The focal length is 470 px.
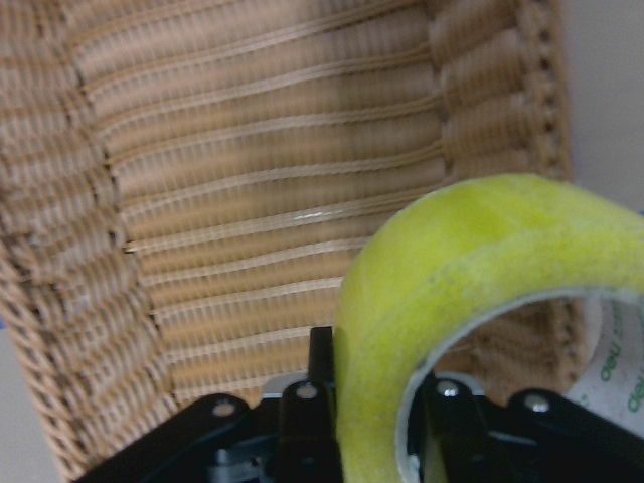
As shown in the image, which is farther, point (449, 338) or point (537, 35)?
point (537, 35)

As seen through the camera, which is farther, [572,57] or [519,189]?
[572,57]

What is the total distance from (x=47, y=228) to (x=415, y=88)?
7.50 inches

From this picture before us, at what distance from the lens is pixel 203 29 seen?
23.1cm

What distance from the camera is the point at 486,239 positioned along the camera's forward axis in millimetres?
104

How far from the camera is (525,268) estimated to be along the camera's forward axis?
0.102 metres

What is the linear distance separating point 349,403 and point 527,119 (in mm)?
128

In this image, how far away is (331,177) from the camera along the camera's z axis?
0.249 metres

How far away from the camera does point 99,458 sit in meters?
0.231

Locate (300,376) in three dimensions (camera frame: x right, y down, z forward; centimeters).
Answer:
(-0.8, 3.7, 12.6)

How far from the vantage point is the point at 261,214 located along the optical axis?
256 millimetres

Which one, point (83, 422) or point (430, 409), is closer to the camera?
point (430, 409)

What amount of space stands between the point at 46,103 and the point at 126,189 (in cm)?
5.5

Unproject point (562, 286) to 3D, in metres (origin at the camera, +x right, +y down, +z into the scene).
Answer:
(0.051, 0.010, 0.103)

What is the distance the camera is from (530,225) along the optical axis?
0.339 ft

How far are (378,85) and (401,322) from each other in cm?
16.3

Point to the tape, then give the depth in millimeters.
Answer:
(474, 273), 102 millimeters

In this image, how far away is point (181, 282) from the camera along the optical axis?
0.875ft
